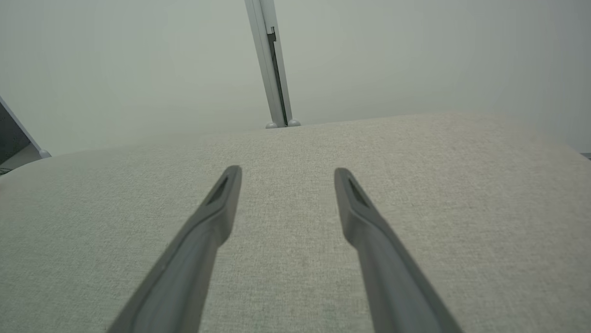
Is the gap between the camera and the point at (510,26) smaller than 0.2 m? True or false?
False
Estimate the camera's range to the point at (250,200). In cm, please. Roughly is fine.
26 cm
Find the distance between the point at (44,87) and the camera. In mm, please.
730 mm
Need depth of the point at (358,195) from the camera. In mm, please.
92 mm
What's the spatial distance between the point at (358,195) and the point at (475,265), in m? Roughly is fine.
0.15 m
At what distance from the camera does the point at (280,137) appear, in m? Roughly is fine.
0.39 m
